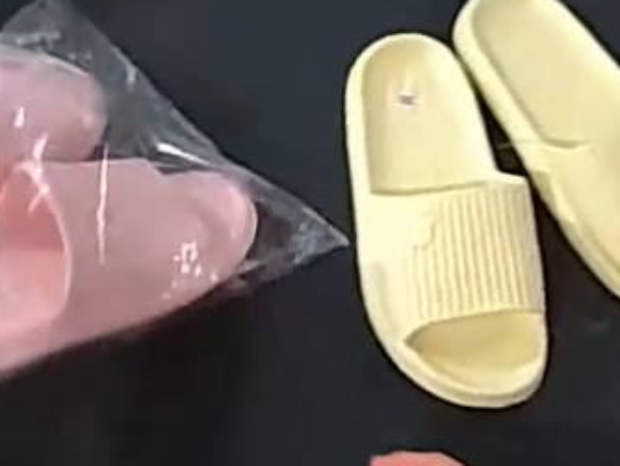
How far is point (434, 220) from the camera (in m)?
0.66
